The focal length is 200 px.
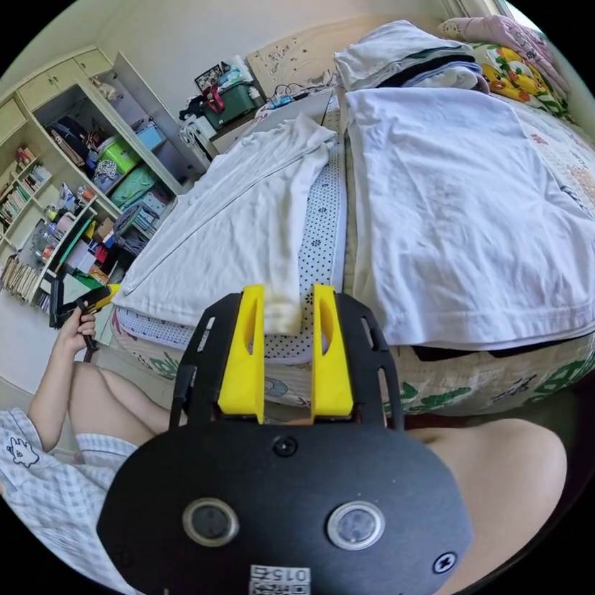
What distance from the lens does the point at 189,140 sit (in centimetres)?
188.9

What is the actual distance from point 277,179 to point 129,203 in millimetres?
2935

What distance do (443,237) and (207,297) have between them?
0.312m

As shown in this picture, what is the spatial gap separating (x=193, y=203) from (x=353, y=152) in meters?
0.531

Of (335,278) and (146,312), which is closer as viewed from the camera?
(335,278)

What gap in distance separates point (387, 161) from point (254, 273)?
269 mm

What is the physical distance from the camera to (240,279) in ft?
0.920

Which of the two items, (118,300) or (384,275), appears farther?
(118,300)

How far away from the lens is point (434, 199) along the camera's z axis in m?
0.184

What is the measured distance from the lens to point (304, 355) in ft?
0.793

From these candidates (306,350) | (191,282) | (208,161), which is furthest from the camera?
(208,161)

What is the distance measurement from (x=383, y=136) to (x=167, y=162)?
3.710 metres

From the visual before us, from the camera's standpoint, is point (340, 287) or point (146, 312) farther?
point (146, 312)

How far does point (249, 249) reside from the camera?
0.306 m

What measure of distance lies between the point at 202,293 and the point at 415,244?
29.9cm

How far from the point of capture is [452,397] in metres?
0.201

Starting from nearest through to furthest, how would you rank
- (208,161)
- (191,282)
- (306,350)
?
(306,350) → (191,282) → (208,161)

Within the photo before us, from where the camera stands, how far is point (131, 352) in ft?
1.632

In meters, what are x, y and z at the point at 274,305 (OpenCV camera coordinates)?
(-0.027, 0.010, 0.243)

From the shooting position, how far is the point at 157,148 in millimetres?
2259

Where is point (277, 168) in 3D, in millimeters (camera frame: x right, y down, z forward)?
(-47, -305, 426)

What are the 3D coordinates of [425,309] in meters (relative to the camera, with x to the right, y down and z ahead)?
(0.109, 0.010, 0.155)

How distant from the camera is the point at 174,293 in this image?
13.38 inches
